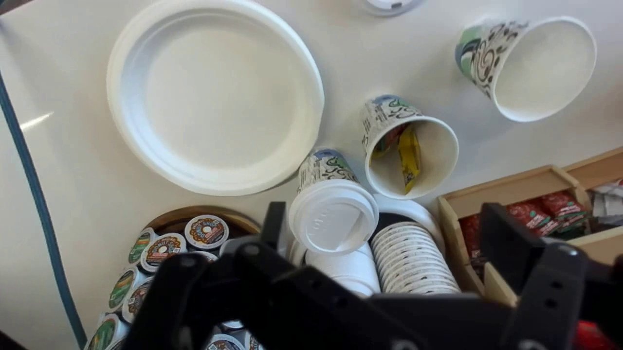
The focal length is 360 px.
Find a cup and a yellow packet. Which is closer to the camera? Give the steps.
Cup: pixel (526, 60), depth ≈ 35.1 cm
Yellow packet: pixel (407, 141), depth ≈ 38.7 cm
Compare the depths: 35.1 < 38.7
Closer to the camera: cup
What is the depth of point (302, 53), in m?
0.37
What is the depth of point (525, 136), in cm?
46.5
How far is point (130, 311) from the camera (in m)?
0.33
